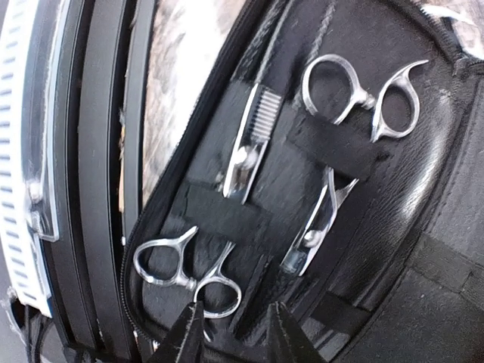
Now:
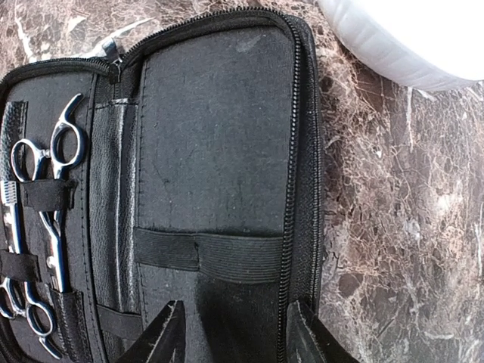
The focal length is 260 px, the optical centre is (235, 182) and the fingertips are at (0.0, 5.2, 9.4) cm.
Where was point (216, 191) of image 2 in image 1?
out of view
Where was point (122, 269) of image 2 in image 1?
[386, 267]
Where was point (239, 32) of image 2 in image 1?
out of view
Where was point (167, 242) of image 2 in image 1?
[447, 259]
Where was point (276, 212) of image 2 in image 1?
out of view
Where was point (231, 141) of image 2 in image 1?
out of view
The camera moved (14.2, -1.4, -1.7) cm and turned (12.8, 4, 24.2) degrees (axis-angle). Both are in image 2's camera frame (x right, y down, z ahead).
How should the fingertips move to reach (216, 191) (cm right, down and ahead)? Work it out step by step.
Match in image 1: out of view, so can't triangulate
Depth by eye: about 11.1 cm
Right of the camera = (x - centre x) * depth / focal length = (216 - 235) * 11.1 / 260 = -0.8 cm
Down from the camera = (y - centre y) * depth / focal length = (191 - 182) * 11.1 / 260 = 0.4 cm
Offset = (right, down, depth) - fingertips = (-0.8, 0.4, 11.1) - (0.0, 5.2, 9.4) = (-0.8, -4.8, 1.7) cm
Between the fingers? no
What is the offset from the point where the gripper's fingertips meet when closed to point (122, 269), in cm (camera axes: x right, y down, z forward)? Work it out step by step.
Match in image 1: (386, 267)
Lens distortion: too large to triangulate
Depth by eye: about 12.5 cm
Right of the camera: about -6.1 cm
Down from the camera: about 4.7 cm
Offset = (right, down, depth) - fingertips = (-6.1, 4.7, 12.5) - (0.0, 5.2, 9.4) = (-6.1, -0.5, 3.1) cm
Between the fingers? no
